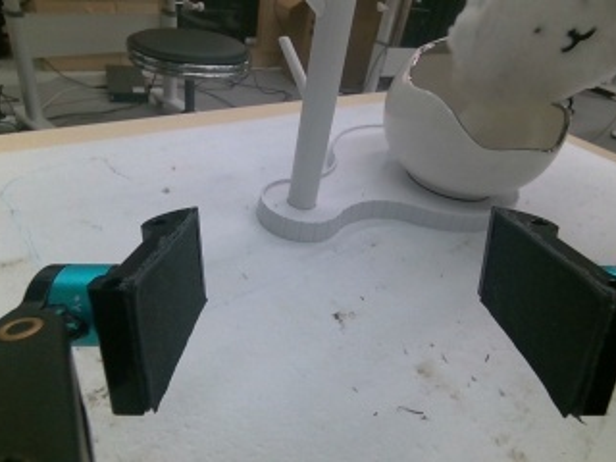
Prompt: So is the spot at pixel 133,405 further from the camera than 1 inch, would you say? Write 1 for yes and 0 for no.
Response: 1

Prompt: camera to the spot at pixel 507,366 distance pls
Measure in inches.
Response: 8.6 inches.

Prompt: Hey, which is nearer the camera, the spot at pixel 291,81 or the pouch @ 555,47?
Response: The pouch @ 555,47.

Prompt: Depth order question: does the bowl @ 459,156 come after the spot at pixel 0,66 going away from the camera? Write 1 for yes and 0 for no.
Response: 0

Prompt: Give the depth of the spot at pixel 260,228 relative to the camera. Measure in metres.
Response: 0.280 metres.

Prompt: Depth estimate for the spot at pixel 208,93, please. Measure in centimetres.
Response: 222.9 centimetres.

